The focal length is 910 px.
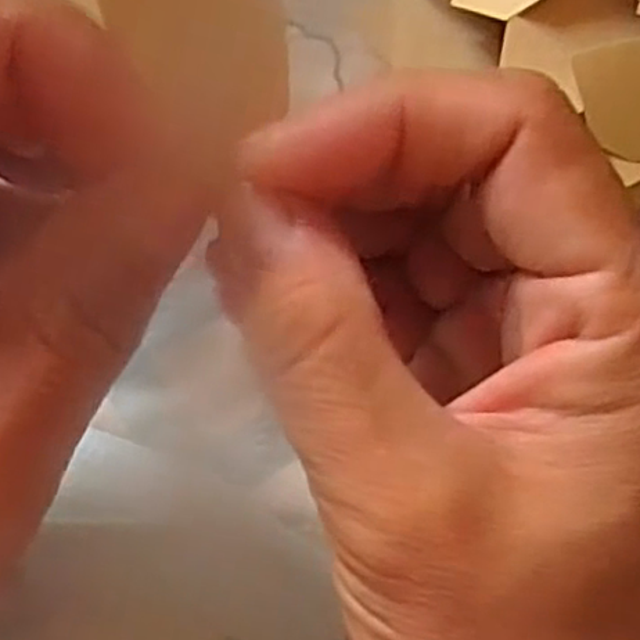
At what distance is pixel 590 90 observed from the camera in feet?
0.653

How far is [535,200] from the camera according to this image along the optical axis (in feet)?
0.431

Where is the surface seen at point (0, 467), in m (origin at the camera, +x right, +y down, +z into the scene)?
(-0.044, 0.021, 0.128)

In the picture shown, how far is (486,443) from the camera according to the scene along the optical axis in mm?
129

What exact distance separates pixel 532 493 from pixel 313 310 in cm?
4.0

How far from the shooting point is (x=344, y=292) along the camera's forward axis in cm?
13.3

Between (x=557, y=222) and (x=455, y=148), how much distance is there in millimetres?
18

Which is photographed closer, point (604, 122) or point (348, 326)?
point (348, 326)

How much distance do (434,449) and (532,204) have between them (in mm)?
38

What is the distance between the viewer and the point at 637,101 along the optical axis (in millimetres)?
200

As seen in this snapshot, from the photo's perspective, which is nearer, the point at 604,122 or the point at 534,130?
the point at 534,130

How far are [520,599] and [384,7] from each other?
0.504 ft

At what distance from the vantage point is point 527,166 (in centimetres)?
13.1

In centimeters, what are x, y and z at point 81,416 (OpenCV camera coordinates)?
(-3.6, 1.5, 13.7)

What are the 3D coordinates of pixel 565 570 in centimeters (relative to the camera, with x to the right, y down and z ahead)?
(3.4, 3.5, 12.4)

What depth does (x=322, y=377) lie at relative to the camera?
13.0 centimetres

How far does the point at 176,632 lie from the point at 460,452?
8.6cm

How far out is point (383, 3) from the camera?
225mm

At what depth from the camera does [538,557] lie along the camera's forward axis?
12.4 centimetres
